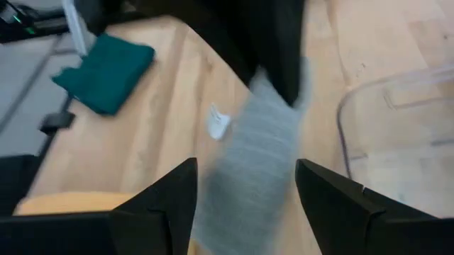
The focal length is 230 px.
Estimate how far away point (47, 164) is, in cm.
32.9
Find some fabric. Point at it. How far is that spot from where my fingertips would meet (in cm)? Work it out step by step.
Where the fingertips would meet: at (250, 168), depth ≈ 10.9 cm
Fabric: at (100, 82), depth ≈ 35.1 cm
Forward = object depth - fingertip depth = 35.1 - 10.9 = 24.2 cm
Right of the fingertips ≈ -20.8 cm
Down from the fingertips ≈ -9.0 cm
Total distance = √(forward² + right² + down²) = √(24.2² + (-20.8)² + (-9.0)²) = 33.2 cm
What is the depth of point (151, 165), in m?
0.288
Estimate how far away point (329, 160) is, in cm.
24.1
